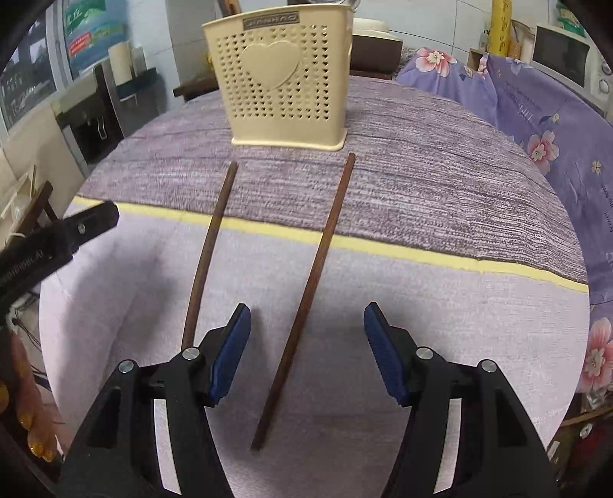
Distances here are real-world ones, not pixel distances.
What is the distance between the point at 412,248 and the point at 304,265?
0.253 ft

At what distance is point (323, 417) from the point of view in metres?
0.095

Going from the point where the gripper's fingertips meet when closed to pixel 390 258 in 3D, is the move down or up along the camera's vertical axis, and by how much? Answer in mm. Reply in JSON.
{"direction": "up", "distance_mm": 29}

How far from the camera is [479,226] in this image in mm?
163

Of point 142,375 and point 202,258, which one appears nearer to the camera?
point 142,375

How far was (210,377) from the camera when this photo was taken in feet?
0.210

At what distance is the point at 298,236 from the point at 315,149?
120mm

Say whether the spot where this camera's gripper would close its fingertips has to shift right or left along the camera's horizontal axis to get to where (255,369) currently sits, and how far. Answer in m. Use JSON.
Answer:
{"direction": "left", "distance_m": 0.029}

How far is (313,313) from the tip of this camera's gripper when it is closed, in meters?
0.003

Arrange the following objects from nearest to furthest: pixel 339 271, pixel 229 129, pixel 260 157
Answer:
1. pixel 339 271
2. pixel 260 157
3. pixel 229 129

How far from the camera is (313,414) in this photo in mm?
96

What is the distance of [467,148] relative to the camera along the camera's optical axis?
0.248 meters

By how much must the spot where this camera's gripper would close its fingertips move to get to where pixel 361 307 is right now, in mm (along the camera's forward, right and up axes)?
(2, 31, 2)

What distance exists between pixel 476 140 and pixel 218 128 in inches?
15.50

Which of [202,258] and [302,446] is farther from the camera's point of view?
[202,258]

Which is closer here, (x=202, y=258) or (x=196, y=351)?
(x=196, y=351)

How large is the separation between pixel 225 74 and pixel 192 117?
0.216m

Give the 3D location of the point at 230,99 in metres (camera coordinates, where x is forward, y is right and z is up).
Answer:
(0.209, -0.083, 0.161)

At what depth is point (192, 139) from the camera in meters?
0.283

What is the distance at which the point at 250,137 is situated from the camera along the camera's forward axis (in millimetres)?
247

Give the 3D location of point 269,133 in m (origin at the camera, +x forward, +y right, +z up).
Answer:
(0.237, -0.042, 0.126)

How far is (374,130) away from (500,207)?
179mm

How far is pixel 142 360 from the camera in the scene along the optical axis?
0.110m

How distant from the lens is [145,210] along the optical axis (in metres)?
0.195

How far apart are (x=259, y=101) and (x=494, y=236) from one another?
0.845ft

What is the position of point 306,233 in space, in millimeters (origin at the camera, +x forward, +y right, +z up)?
(167, -1, 10)

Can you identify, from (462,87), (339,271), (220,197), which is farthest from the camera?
(462,87)
